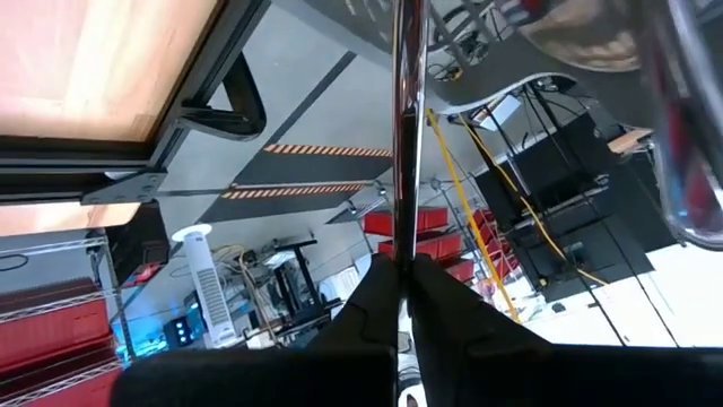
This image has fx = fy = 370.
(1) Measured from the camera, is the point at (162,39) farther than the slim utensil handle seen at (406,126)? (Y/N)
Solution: Y
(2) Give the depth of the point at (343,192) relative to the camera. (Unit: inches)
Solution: About 131.6 inches.
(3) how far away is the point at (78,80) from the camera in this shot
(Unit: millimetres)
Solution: About 246 millimetres from the camera.
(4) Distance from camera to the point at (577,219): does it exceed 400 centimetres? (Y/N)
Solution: N
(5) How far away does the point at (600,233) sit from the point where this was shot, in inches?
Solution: I'd estimate 82.6 inches.
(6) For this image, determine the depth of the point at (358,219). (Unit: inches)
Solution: Roughly 145.4 inches.
